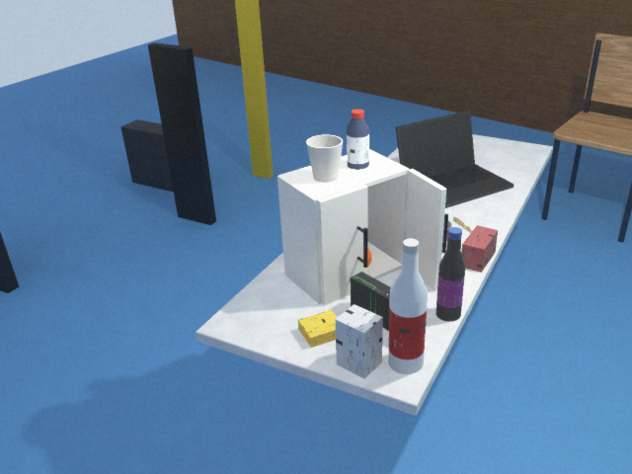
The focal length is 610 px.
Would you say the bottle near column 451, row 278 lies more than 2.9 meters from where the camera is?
No.
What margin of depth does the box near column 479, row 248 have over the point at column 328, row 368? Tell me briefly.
My estimate is 0.26 meters.
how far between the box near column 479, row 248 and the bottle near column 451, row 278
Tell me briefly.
Approximately 0.24 meters.
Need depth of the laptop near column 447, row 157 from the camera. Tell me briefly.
The camera is 2.13 meters from the laptop near column 447, row 157.
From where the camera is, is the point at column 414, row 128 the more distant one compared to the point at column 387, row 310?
Yes.
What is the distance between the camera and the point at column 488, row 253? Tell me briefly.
The camera is 1.61 meters from the point at column 488, row 253.
